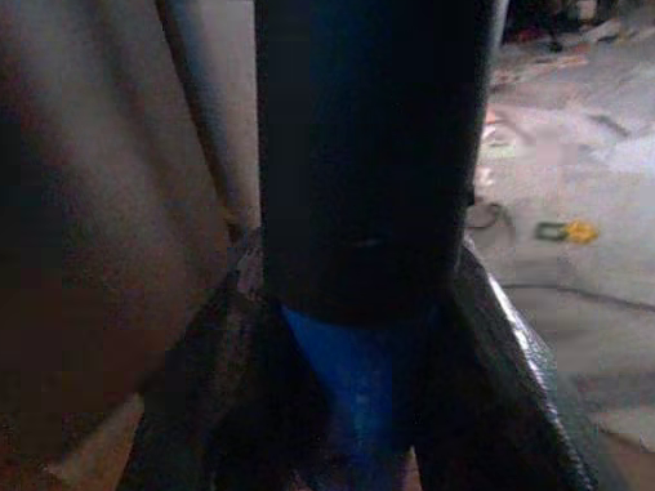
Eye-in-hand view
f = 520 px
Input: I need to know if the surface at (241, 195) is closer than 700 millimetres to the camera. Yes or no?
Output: no
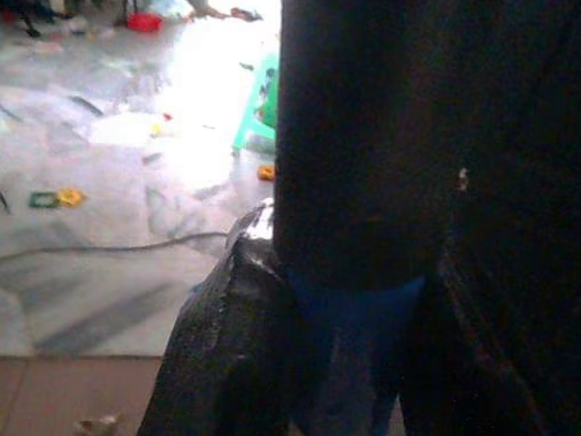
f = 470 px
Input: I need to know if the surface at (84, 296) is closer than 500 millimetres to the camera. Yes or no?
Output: no
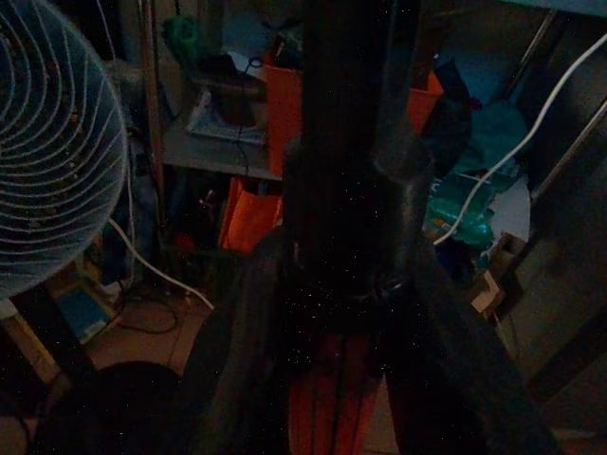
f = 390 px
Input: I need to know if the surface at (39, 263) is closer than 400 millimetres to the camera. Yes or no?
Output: yes
